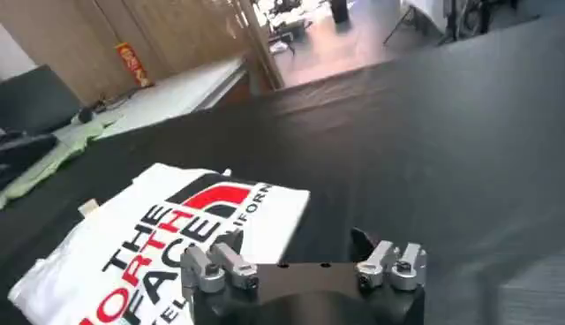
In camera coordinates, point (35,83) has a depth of 1276 mm.
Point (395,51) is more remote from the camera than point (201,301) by 2853 mm.
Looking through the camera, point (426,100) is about 354 mm away.
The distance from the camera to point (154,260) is 272 mm.
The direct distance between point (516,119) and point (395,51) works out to 3082 mm.
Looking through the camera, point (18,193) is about 717 mm away.
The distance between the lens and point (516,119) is 269 mm.
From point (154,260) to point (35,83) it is 1486 mm.
